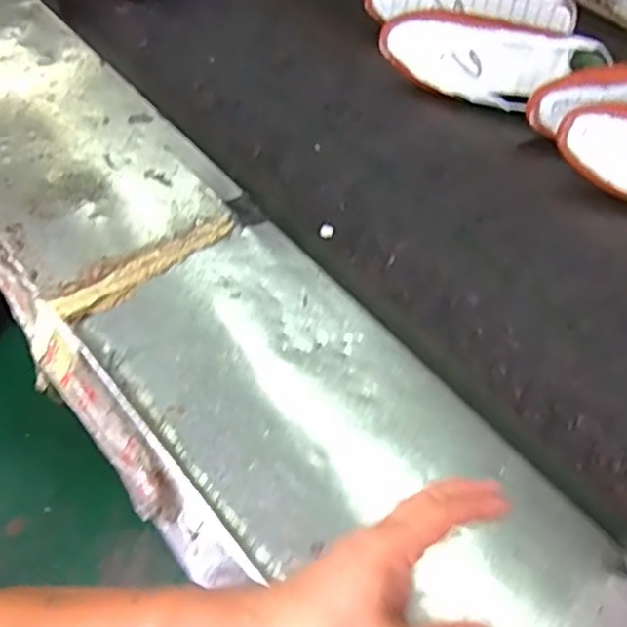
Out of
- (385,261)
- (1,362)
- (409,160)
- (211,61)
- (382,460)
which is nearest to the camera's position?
(382,460)

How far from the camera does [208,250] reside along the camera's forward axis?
66.2cm

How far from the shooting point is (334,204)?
30.24 inches

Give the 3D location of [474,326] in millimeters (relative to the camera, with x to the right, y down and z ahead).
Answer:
(155, 14, 674)

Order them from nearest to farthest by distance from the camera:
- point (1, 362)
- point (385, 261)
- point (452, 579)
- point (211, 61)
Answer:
point (452, 579)
point (385, 261)
point (211, 61)
point (1, 362)

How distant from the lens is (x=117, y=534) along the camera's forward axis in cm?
115.7

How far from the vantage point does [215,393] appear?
56.3 cm

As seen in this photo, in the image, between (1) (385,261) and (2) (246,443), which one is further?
(1) (385,261)

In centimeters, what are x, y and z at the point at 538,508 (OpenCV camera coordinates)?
(16.7, 14.6, 50.9)

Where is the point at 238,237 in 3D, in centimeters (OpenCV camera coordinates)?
(-7.4, -7.2, 67.3)

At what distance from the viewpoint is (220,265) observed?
0.647 meters

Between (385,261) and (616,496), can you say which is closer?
(616,496)

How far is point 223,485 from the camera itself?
51.2 centimetres

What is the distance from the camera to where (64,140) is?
2.464ft

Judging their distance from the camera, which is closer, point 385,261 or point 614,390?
point 614,390

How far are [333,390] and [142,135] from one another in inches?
14.96

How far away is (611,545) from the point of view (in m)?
0.499

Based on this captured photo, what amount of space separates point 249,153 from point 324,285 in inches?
9.96

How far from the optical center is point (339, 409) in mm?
556

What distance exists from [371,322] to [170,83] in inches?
18.26

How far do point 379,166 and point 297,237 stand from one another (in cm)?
15.6

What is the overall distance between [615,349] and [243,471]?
38.0cm

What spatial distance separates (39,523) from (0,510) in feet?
0.229
